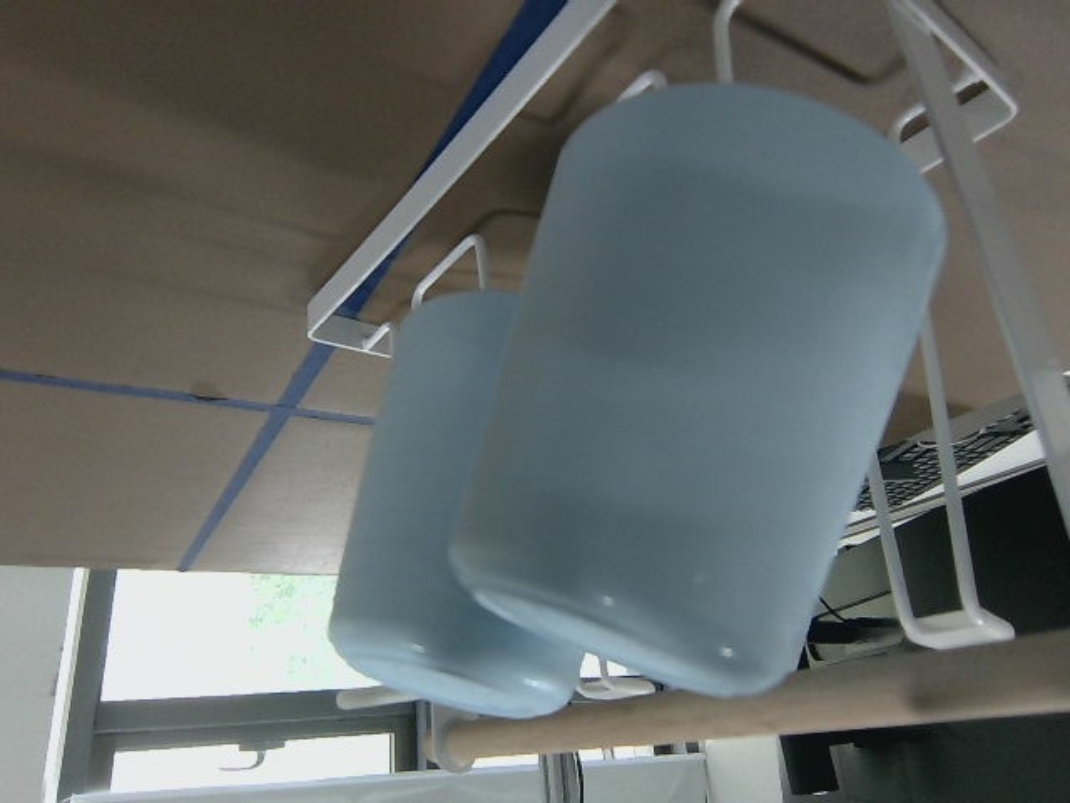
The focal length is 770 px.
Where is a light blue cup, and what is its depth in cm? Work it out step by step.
Pixel: (733, 268)
Edge pixels: (602, 655), (789, 95)
Size in pixels = sqrt((789 - 602)**2 + (655 - 95)**2) = 590 px
Actual size ~ 9.3 cm
Depth = focal length * actual size / size in pixels = 770 * 9.3 / 590 = 12.1 cm
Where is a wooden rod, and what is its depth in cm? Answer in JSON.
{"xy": [1012, 678], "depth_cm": 14.1}
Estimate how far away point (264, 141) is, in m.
0.233
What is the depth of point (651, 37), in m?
0.210
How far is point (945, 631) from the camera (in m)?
0.189
